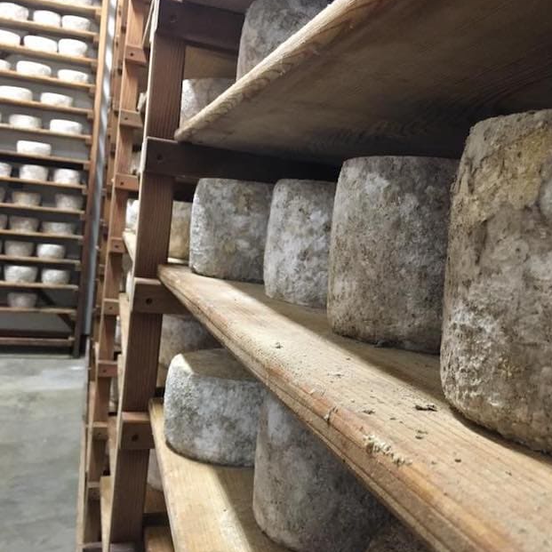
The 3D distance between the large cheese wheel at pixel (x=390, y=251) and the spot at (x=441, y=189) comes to 0.064 m.
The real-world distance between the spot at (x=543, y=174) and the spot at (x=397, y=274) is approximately 0.215 m.
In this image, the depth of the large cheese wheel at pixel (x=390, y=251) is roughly 0.849 m.
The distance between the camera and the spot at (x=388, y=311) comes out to 0.852 m.
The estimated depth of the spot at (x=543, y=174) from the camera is 0.660 m.
